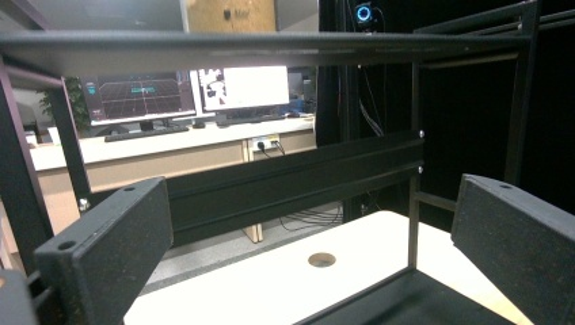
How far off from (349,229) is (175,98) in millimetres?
1589

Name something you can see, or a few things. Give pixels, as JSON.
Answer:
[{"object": "top shelf", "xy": [271, 44]}]

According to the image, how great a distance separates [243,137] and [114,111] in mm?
780

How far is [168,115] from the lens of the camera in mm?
1782

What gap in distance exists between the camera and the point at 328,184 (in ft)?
0.87

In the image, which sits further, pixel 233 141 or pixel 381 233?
pixel 233 141

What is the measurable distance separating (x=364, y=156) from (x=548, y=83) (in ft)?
2.89

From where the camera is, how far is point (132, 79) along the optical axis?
5.510 feet

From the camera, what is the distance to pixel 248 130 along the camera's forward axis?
1.59 meters

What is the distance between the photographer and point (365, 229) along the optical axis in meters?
0.50

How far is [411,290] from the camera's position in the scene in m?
0.32

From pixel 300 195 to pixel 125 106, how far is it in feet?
5.71

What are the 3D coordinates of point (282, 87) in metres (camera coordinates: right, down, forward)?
(-0.034, -0.518, 2.015)

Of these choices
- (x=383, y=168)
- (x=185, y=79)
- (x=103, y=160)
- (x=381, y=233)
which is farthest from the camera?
(x=185, y=79)

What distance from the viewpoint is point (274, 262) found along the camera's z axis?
16.54 inches

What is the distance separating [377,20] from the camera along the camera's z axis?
1260 millimetres

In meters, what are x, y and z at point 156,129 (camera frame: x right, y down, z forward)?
(-0.779, -0.200, 1.745)

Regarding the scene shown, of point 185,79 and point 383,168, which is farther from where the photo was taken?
point 185,79
